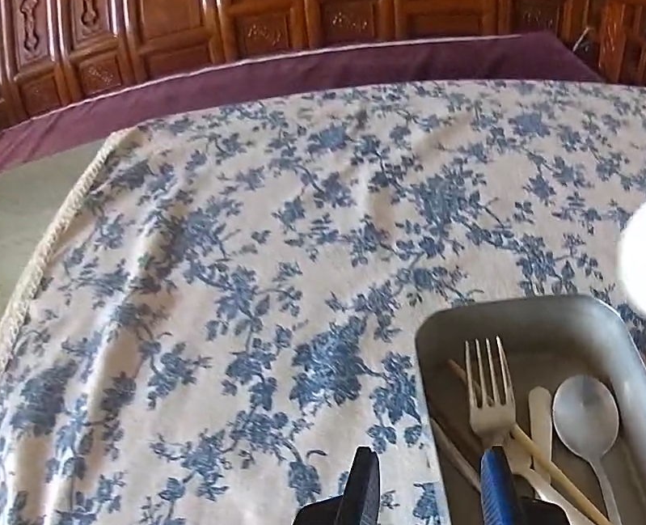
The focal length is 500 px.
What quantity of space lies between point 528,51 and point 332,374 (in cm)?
103.6

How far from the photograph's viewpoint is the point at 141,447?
0.293 meters

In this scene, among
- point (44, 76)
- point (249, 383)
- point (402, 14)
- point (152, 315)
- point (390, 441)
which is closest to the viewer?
point (390, 441)

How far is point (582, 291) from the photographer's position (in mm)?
331

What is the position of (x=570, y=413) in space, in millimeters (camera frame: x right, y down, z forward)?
(135, 82, 241)

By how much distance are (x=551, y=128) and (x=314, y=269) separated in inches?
13.45

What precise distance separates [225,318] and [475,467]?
0.208 m

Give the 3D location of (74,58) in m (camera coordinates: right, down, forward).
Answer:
(-0.740, -0.601, 1.230)

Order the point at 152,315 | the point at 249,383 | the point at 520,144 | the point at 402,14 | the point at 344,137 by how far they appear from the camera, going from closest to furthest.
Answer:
the point at 249,383 < the point at 152,315 < the point at 520,144 < the point at 344,137 < the point at 402,14

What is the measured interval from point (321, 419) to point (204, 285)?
0.164 metres

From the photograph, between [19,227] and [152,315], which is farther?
[19,227]

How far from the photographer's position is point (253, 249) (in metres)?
0.418

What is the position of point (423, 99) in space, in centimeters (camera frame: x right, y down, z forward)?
(11.9, -21.0, 60.4)

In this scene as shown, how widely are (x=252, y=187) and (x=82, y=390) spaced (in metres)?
0.255

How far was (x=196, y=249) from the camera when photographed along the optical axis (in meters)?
0.436

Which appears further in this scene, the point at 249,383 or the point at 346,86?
the point at 346,86

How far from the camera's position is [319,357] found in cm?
32.3

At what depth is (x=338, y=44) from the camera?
1203 mm

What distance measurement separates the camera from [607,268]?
344mm

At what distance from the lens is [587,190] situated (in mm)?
424

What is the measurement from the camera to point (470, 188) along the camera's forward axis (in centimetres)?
44.5

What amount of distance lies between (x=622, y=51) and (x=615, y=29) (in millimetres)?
60

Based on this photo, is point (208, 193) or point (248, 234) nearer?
point (248, 234)
